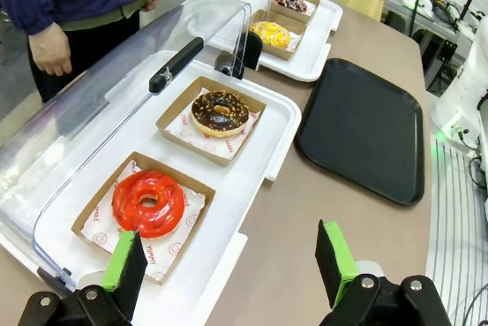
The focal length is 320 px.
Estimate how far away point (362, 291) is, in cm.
8.1
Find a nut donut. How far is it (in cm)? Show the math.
Position in the image: (220, 112)
Edges: (191, 114), (248, 114)
Size in pixels = 248 − 191 = 57 px
Real size ≈ 9.2 cm
Depth = focal length × real size / size in pixels = 320 × 9.2 / 57 = 51.6 cm
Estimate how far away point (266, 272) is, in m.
0.381
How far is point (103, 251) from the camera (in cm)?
35.1
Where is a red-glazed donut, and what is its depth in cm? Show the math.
Position in the image: (155, 221)
Edges: (115, 188), (180, 218)
Size in pixels = √((180 − 115)² + (218 − 188)²) = 72 px
Real size ≈ 9.1 cm
Depth = focal length × real size / size in pixels = 320 × 9.1 / 72 = 40.4 cm
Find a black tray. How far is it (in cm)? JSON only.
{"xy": [361, 128], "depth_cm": 56.8}
